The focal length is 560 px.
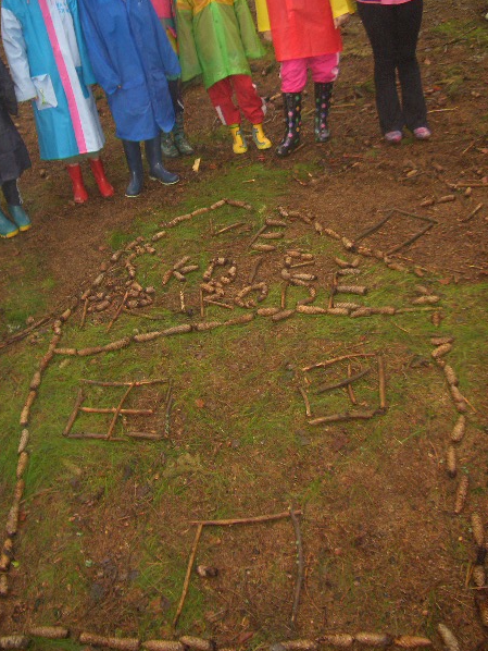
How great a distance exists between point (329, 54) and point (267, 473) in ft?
14.7

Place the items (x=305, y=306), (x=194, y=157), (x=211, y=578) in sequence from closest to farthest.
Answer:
(x=211, y=578), (x=305, y=306), (x=194, y=157)

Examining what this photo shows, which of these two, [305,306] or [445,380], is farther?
[305,306]

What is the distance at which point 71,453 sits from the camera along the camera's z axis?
3682mm

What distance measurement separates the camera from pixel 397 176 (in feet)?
18.1

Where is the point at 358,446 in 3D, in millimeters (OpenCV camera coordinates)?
(673, 715, 3310)

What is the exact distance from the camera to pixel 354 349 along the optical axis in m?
3.88

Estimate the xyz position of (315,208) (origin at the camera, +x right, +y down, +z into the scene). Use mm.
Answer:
(689, -1123, 5398)

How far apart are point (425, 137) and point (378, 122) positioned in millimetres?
825

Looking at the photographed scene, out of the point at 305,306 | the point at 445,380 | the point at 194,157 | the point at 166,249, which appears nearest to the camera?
the point at 445,380

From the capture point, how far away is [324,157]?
6.19m

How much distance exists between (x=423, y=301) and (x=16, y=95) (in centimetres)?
437

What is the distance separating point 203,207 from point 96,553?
3.75 meters

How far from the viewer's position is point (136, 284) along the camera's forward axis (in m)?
4.95

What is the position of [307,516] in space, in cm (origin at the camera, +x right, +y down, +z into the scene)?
(34, 103, 305)

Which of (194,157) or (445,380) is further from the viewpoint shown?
(194,157)

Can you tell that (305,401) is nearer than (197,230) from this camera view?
Yes

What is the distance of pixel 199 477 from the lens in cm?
336

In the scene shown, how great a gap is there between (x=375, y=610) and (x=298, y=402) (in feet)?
4.36

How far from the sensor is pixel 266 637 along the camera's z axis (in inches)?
104

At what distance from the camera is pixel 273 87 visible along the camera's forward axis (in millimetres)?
7976

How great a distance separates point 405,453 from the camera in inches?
126

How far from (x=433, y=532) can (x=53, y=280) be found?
398 centimetres
